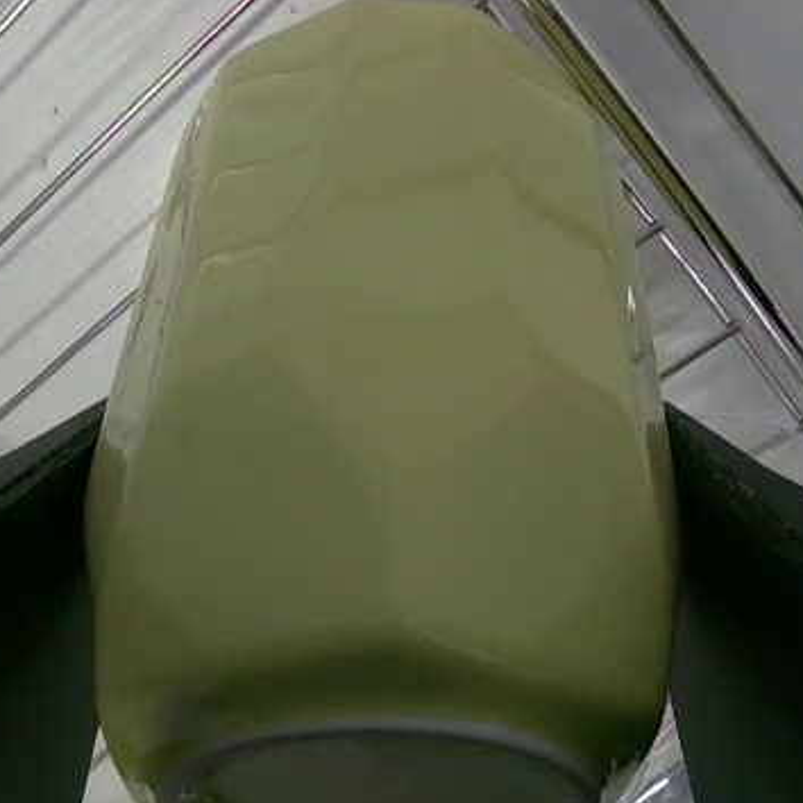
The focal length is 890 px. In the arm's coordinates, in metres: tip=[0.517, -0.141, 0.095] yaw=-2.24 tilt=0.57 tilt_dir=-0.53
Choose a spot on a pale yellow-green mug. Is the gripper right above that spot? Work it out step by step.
Pale yellow-green mug: pixel (382, 552)
Spot straight below the gripper: (396, 415)
Error right in the picture ≈ 0.007 m
Error up in the picture ≈ 0.014 m (as if seen from straight overhead; perspective puts the point's pixel below the landing spot)
Picture right, in the arm's axes = (cos(yaw), sin(yaw)) = (cos(-2.24), sin(-2.24)) = (-0.620, -0.784)
Picture up, in the arm's axes = (-sin(yaw), cos(yaw)) = (0.784, -0.620)
Move = error right × picture right + error up × picture up = 0.007 × (-0.620, -0.784) + 0.014 × (0.784, -0.620) = (0.007, -0.014) m
New position = tip + move = (0.517, -0.141) + (0.007, -0.014) = (0.524, -0.155) m
Length of the move = √(0.007² + (-0.014)²) = 0.016 m
Lined up (within 0.02 m)? 0.016 < 0.02, so yes
